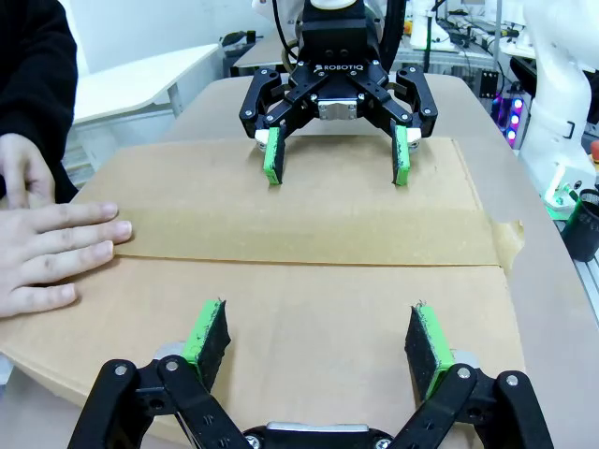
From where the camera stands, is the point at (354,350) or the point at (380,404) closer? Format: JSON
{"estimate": "point at (380,404)"}
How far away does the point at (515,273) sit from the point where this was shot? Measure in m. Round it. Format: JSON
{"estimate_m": 0.29}
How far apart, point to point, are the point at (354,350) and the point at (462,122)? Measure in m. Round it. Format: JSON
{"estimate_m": 0.52}
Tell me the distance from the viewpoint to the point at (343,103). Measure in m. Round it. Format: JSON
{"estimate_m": 0.26}
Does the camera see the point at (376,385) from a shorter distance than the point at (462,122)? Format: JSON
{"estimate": true}
